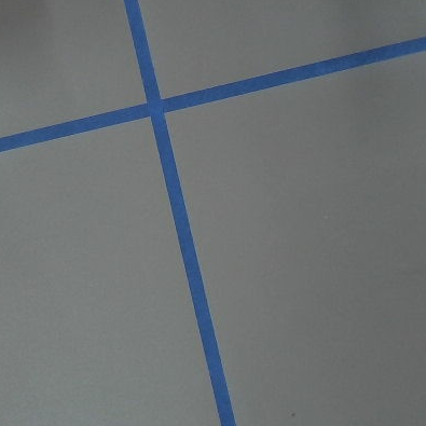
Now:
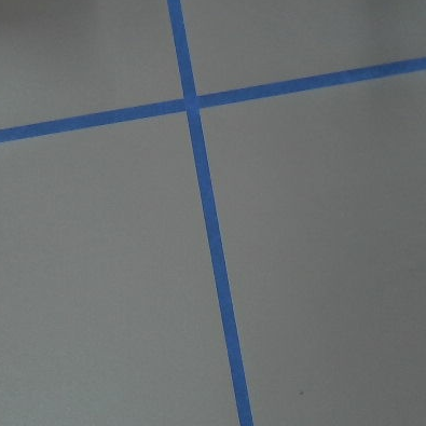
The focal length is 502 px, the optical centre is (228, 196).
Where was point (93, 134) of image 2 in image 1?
[52, 147]
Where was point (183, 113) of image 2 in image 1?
[148, 119]
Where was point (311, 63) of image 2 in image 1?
[281, 56]
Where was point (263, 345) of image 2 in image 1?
[248, 365]
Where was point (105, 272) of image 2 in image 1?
[72, 295]
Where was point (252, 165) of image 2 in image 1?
[225, 170]
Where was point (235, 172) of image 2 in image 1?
[207, 178]
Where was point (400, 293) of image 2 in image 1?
[395, 300]
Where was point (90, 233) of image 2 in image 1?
[54, 254]
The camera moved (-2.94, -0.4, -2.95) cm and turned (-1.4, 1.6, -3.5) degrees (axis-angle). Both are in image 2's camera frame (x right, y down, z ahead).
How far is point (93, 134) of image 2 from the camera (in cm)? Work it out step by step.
Same point in image 1: (52, 147)
Lens distortion: small
Without the rotation = (52, 147) rotated by (1.4, -1.6, 3.5) degrees = (39, 123)
Parallax in x = 39 − 93 = -54 px
Pixels from centre = 39 − 228 = -189 px
Depth = (focal length × move right − pixels from centre × move ahead) / parallax = (502 × (-2.94) − (-189) × (-2.95)) / (-54) = (-1475.88 − 557.55) / (-54) = -2033.43 / (-54) = 37.7 cm
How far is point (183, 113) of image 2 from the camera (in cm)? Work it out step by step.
Same point in image 1: (148, 119)
Lens distortion: small
Without the rotation = (148, 119) rotated by (1.4, -1.6, 3.5) degrees = (138, 101)
Parallax in x = 138 − 183 = -45 px
Pixels from centre = 138 − 228 = -90 px
Depth = (focal length × move right − pixels from centre × move ahead) / parallax = (502 × (-2.94) − (-90) × (-2.95)) / (-45) = (-1475.88 − 265.5) / (-45) = -1741.38 / (-45) = 38.7 cm
